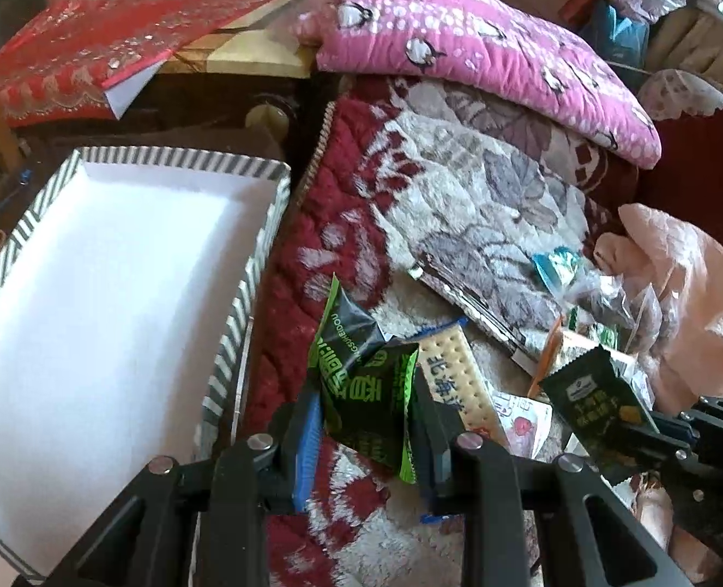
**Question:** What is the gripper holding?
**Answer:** The gripper in the middle is holding a shiny black and green packet.

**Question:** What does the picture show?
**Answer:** A black gripper holds a green and black snack packet above a red and grey floral fabric scattered with other packaged items, beside an open white box with striped edges and a pink penguin-print cushion.

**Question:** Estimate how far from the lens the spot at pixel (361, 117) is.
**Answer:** Roughly 33.7 centimetres

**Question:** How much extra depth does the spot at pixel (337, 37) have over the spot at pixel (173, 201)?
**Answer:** Roughly 10.0 centimetres

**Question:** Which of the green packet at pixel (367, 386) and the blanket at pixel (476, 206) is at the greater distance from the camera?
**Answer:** The blanket

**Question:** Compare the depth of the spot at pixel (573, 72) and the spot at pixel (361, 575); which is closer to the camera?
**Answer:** The spot at pixel (361, 575)

